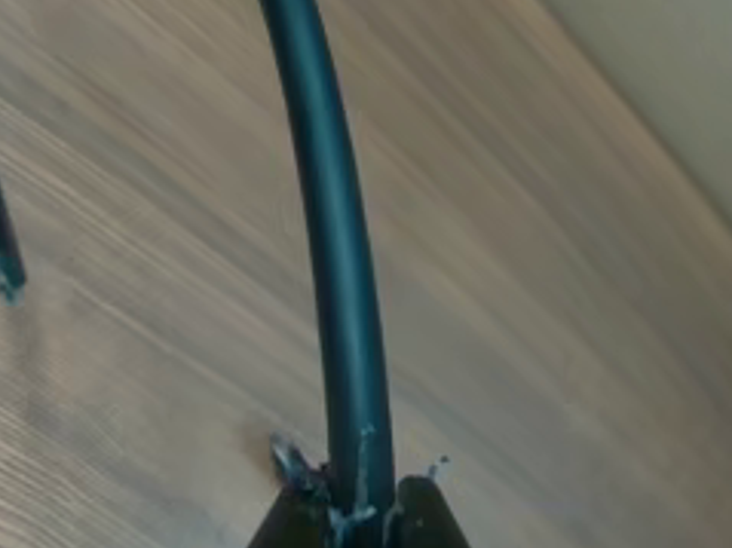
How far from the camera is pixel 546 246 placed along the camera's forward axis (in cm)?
55.0

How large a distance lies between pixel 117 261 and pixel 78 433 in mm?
69

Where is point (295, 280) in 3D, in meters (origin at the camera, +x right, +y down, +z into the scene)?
(-0.032, 0.002, 0.456)

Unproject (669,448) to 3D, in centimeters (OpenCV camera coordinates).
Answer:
(18.1, 10.3, 60.5)

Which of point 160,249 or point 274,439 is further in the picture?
point 274,439

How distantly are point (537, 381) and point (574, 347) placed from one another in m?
0.033

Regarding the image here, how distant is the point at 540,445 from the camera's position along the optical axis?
543 mm

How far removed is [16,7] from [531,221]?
0.289m

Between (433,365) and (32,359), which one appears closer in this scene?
(32,359)

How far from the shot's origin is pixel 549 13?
21.89 inches

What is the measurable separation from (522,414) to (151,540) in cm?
21.1

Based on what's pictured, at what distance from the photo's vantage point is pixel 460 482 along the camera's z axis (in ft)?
1.676

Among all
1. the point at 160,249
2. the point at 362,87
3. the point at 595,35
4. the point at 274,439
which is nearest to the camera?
the point at 160,249

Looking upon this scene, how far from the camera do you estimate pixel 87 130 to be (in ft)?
1.314

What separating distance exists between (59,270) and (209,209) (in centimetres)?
7.0

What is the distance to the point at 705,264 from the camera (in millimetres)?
631

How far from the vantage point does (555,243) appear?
555 millimetres

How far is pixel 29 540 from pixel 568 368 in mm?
297

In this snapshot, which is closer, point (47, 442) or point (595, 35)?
point (47, 442)

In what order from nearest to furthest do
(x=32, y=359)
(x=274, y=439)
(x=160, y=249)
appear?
(x=32, y=359), (x=160, y=249), (x=274, y=439)

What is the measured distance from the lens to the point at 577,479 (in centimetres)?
55.9

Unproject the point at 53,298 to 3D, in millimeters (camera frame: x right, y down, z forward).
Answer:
(-122, 9, 392)

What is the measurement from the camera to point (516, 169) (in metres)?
0.537
